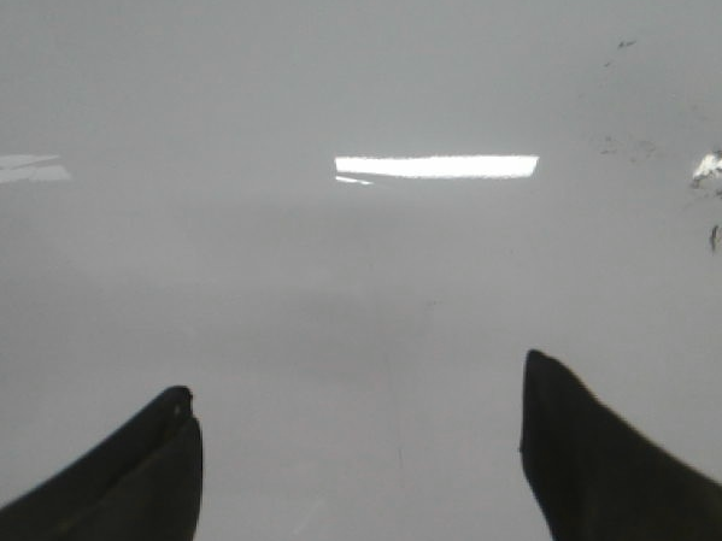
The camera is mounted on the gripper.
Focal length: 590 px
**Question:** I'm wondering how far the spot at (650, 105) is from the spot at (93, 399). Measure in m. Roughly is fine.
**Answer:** 0.37 meters

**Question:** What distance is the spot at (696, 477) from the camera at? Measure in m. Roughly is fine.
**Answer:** 0.08 meters

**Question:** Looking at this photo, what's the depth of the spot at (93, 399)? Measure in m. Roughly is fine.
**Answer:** 0.37 meters

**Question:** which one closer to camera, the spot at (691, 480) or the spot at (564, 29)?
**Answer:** The spot at (691, 480)

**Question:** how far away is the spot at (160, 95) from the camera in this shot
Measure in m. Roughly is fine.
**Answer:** 0.34 meters

